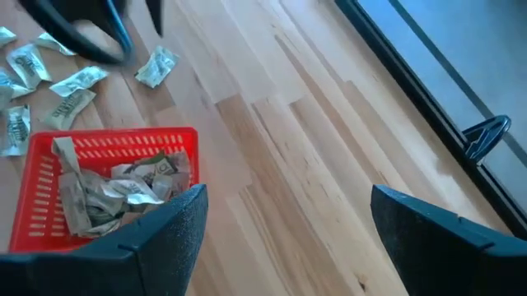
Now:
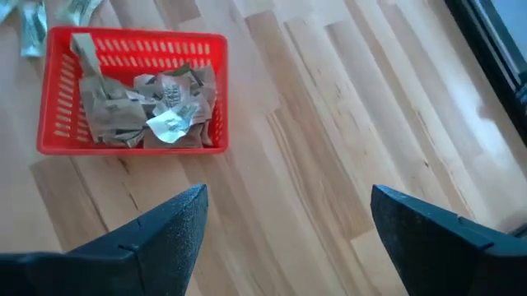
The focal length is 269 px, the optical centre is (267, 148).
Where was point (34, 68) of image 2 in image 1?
[15, 167]
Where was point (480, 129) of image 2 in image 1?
[440, 184]
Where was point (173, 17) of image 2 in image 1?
[150, 109]
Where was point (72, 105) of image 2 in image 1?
[48, 203]
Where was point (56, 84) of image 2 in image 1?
[34, 185]
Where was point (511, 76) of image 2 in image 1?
[458, 135]
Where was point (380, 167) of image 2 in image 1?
[352, 231]
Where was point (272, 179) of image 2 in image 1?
[249, 255]
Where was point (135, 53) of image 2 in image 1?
[113, 146]
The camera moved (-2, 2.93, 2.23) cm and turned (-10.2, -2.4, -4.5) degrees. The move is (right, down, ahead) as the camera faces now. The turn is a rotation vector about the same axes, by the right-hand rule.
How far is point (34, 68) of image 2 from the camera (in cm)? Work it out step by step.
Match in image 1: (15, 167)
Lens distortion: small
Corrected for the turn = (15, 167) rotated by (10.2, 2.4, 4.5) degrees = (34, 100)
Shift in y = 100 - 68 = 32 px
Pixels from centre = 100 - 148 = -48 px
Depth = (focal length · move down - pixels from centre · move ahead) / shift = (269 · 2.93 - (-48) · 2.23) / 32 = (788.17 - (-107.04)) / 32 = 895.21 / 32 = 28.0 cm
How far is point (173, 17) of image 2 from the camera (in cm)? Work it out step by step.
Match in image 1: (150, 109)
Lens distortion: small
Corrected for the turn = (150, 109) rotated by (10.2, 2.4, 4.5) degrees = (164, 50)
Shift in y = 50 - 17 = 33 px
Pixels from centre = 50 - 148 = -98 px
Depth = (focal length · move down - pixels from centre · move ahead) / shift = (269 · 2.93 - (-98) · 2.23) / 33 = (788.17 - (-218.54)) / 33 = 1006.71 / 33 = 30.5 cm
